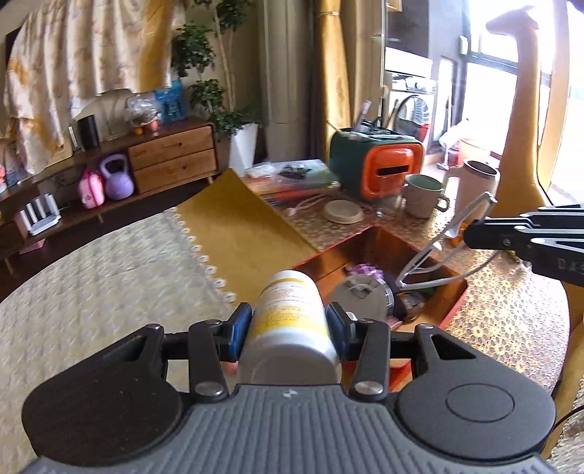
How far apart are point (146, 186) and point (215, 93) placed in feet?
2.32

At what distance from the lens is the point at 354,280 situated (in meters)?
0.31

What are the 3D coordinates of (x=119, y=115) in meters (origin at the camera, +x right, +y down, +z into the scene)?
(-1.088, -0.819, 1.359)

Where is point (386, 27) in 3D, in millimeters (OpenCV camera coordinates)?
(564, -1258, 1150)

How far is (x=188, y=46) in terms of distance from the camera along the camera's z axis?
1.13 meters

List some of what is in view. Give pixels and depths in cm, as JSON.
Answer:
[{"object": "white pill bottle", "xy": [292, 321], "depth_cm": 10.3}, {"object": "red box", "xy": [443, 308], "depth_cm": 34.3}]

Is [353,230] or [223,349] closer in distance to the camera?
[223,349]

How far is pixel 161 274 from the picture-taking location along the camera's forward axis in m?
0.42

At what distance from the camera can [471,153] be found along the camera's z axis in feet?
6.78

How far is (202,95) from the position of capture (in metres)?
1.44

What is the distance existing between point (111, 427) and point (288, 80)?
68.37 inches

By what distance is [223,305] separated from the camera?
1.206 feet

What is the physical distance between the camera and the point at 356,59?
1313mm

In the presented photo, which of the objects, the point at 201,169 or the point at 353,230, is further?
the point at 201,169

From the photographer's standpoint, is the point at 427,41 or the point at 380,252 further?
the point at 427,41

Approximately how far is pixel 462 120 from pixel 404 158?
2.55 meters

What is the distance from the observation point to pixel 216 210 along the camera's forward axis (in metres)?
0.56

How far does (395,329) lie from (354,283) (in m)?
0.09
